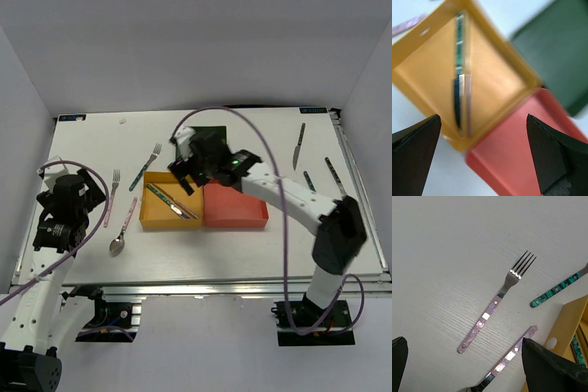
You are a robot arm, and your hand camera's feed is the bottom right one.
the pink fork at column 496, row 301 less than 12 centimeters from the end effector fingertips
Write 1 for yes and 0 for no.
0

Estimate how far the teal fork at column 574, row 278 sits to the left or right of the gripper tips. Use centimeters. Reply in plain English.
Centering the tool tip on the teal fork at column 574, row 278 calls for a sideways translation of 19.9 centimeters right.

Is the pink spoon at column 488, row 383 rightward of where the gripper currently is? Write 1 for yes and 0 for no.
1

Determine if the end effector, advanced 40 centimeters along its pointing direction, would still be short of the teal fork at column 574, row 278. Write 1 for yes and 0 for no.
0

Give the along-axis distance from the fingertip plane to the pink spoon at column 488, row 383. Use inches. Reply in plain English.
For the fingertips to be even with the pink spoon at column 488, row 383, the arm must advance 1.9 inches.

